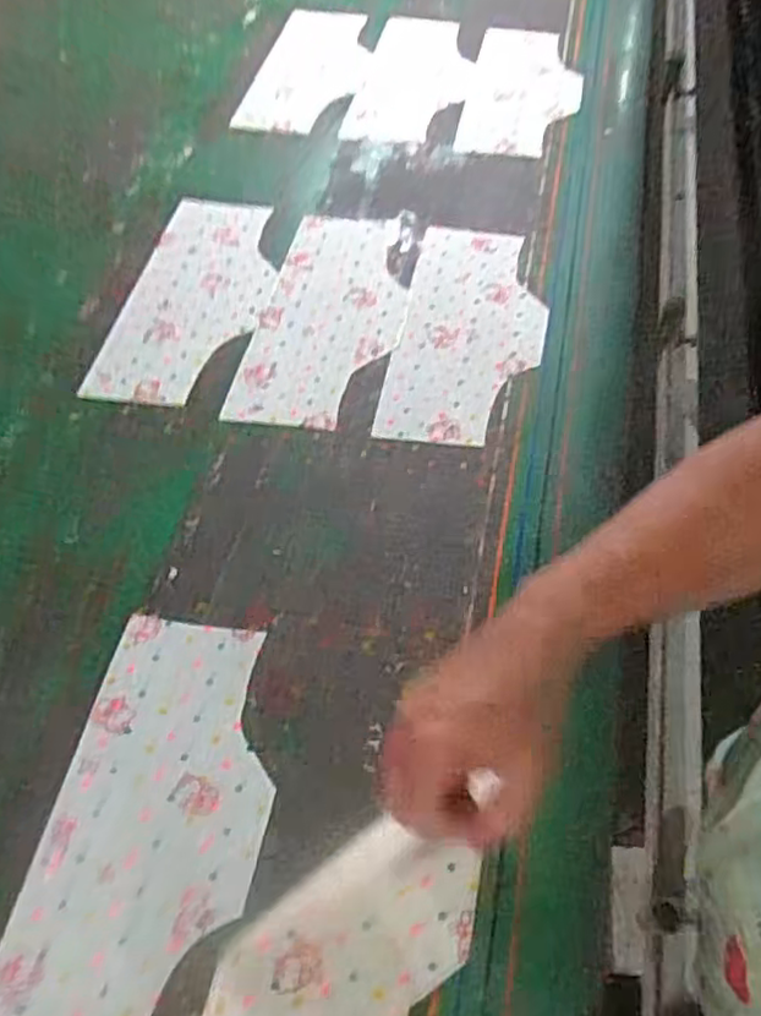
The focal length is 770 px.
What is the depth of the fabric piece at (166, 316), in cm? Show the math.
Edge pixels: (251, 206), (142, 406)
Actual span ~ 24.6 cm
Apparent span = sqrt((251 - 142)**2 + (406 - 206)**2) = 228 px
Depth = focal length * actual span / apparent span = 770 * 24.6 / 228 = 83.1 cm
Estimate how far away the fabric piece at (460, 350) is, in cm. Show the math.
Edge pixels: (496, 233), (443, 445)
Actual span ~ 23.1 cm
Apparent span = sqrt((496 - 443)**2 + (445 - 233)**2) = 219 px
Depth = focal length * actual span / apparent span = 770 * 23.1 / 219 = 81.2 cm
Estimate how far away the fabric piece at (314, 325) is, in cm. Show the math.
Edge pixels: (375, 222), (286, 426)
Actual span ~ 23.8 cm
Apparent span = sqrt((375 - 286)**2 + (426 - 222)**2) = 223 px
Depth = focal length * actual span / apparent span = 770 * 23.8 / 223 = 82.2 cm
